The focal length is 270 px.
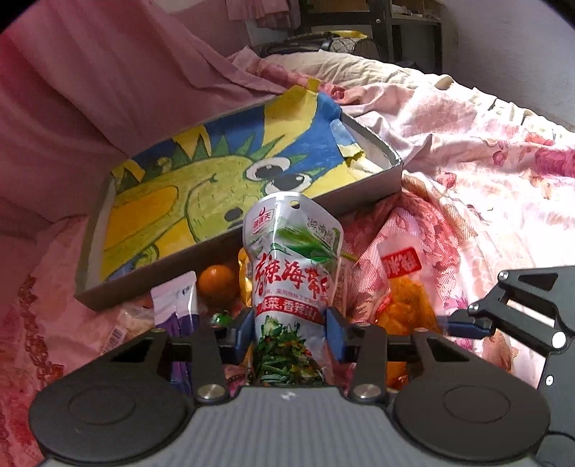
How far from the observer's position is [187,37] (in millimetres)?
386

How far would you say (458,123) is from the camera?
0.295 meters

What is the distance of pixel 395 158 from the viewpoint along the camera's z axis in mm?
231

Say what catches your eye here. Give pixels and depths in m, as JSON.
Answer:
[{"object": "seaweed packet", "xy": [293, 273], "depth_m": 0.143}, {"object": "box", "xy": [359, 196], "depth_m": 0.230}]

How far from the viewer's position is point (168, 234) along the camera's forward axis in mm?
276

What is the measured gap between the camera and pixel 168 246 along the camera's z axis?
26.6 centimetres

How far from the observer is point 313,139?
33.2 centimetres

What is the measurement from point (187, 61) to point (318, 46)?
0.998 ft

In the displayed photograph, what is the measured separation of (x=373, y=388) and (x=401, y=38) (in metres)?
2.064

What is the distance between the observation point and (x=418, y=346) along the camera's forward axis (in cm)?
7.8

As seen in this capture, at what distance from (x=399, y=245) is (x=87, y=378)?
0.734 feet

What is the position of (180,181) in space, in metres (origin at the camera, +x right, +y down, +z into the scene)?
(-0.148, -0.092, 0.333)

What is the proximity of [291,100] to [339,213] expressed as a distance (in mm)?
244

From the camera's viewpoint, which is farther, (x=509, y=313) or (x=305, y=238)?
(x=305, y=238)

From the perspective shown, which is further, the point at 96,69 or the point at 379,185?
the point at 96,69

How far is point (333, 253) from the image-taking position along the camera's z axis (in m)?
0.167

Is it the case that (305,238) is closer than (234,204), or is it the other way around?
(305,238)

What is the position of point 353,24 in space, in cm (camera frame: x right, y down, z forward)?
(19.8, -69.6, 58.9)
